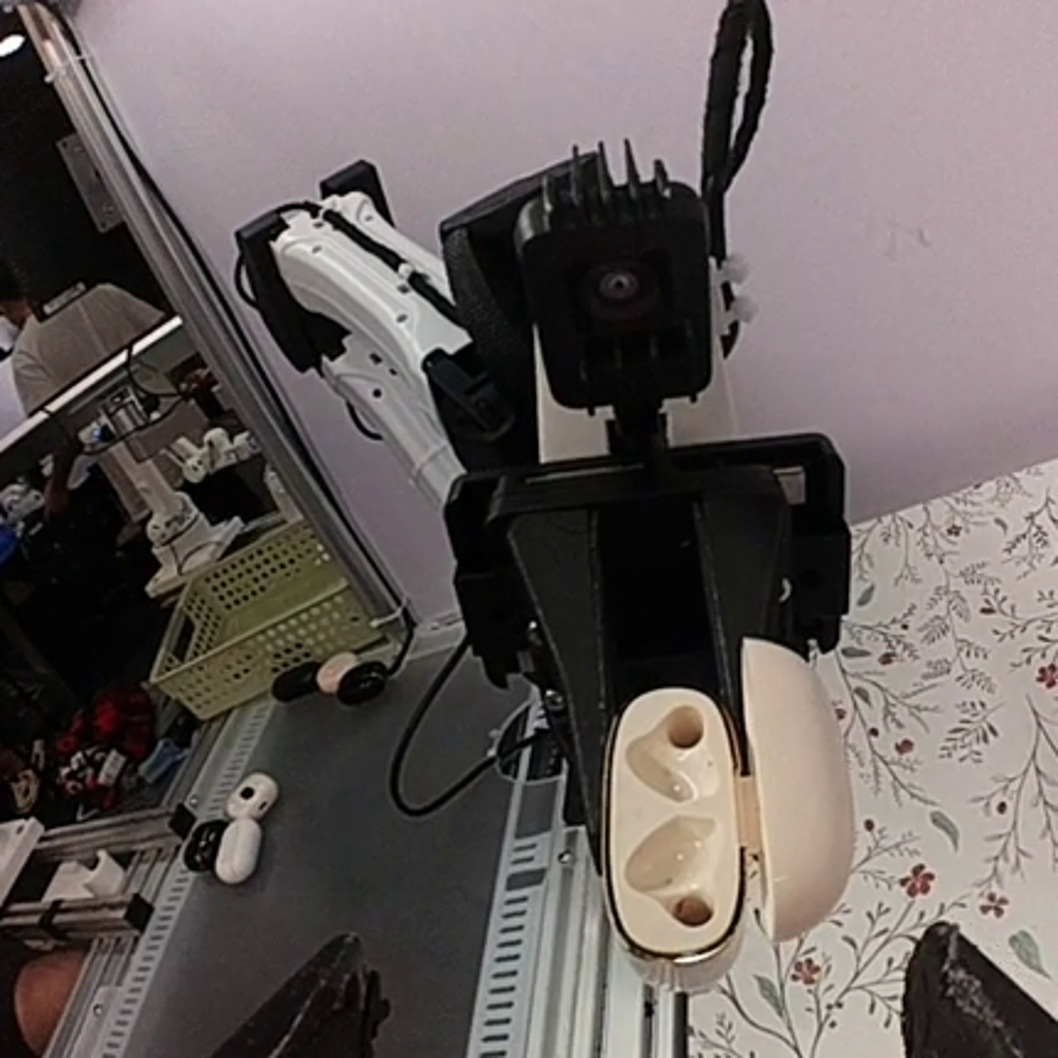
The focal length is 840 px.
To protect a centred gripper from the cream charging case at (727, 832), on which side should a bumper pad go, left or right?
Right.
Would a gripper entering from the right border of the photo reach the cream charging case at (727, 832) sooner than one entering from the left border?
Yes.
